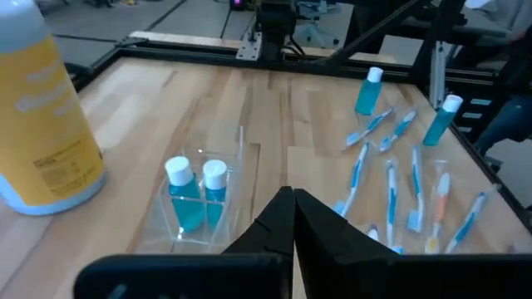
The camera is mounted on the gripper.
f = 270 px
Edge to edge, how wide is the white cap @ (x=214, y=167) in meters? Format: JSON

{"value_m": 0.021}

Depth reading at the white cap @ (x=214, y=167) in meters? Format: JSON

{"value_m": 0.260}

